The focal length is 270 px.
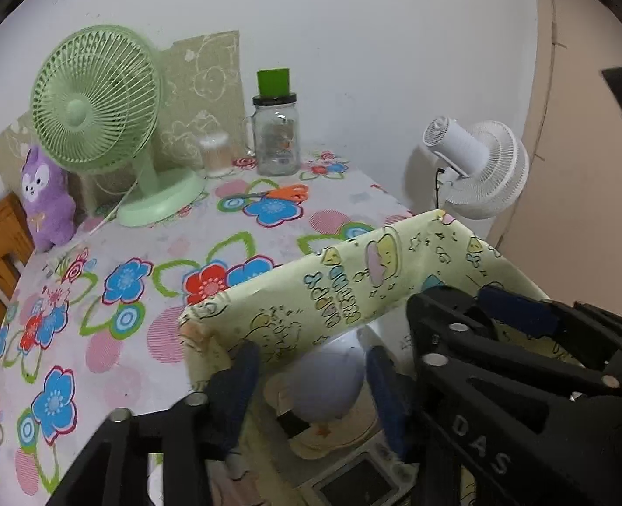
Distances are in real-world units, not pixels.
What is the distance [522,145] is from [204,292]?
0.734 metres

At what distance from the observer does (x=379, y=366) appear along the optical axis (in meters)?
0.090

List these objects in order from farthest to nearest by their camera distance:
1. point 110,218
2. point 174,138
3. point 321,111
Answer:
point 321,111 → point 174,138 → point 110,218

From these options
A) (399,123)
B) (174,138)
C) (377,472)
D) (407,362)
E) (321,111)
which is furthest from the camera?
(399,123)

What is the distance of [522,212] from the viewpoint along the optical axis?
88.0cm

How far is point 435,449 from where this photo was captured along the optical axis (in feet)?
0.159

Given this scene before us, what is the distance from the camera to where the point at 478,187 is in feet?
1.797

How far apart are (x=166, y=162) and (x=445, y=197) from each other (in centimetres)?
66.7

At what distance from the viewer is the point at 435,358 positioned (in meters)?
0.067

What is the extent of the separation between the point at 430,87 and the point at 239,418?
797mm

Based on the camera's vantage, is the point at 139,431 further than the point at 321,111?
No

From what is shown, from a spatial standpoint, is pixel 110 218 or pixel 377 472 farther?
pixel 110 218

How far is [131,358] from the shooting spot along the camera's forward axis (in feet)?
0.650

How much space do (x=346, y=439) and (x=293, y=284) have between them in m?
0.105

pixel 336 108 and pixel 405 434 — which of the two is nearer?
pixel 405 434

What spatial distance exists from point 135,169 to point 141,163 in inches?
0.67

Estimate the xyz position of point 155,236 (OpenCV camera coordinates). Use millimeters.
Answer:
(-221, -28, 339)

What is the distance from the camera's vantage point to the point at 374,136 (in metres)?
0.630

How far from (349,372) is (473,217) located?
607 millimetres

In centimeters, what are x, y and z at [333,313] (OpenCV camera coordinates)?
(1.5, 4.0, 17.5)

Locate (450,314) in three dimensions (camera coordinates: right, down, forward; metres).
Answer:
(0.059, 0.025, 0.101)

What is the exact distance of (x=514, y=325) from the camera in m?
0.114

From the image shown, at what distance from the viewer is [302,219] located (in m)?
0.351
